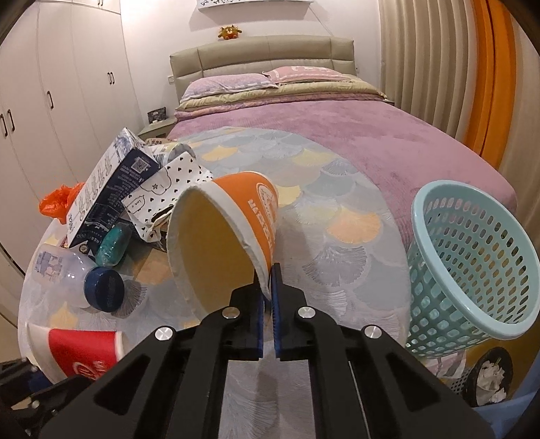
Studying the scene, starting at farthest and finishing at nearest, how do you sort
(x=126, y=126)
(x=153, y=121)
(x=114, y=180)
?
(x=153, y=121), (x=126, y=126), (x=114, y=180)

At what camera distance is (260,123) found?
102.5 centimetres

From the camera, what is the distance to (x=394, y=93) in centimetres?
185.9

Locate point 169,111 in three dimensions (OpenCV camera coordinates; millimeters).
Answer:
(-1128, -1215, 1998)

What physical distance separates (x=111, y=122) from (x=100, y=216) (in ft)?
6.203

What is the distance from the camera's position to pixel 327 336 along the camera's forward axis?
0.062 m

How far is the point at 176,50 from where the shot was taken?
1547 millimetres

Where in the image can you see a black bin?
[490,379]

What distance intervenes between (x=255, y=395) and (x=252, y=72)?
217.4 cm

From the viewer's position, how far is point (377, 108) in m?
1.234

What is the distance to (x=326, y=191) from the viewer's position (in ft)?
0.766

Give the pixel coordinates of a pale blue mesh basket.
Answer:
[476,271]

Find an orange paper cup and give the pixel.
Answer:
(233, 230)

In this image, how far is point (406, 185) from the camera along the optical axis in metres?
0.537

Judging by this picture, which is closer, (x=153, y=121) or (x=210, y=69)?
(x=210, y=69)

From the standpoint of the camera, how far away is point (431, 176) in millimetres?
571

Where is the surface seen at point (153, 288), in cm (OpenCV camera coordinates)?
(-10.3, 6.1, 16.3)

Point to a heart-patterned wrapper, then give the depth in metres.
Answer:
(167, 199), 0.159 metres

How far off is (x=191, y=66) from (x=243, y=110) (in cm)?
97.6

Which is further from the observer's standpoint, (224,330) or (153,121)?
(153,121)

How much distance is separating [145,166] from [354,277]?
0.192 meters
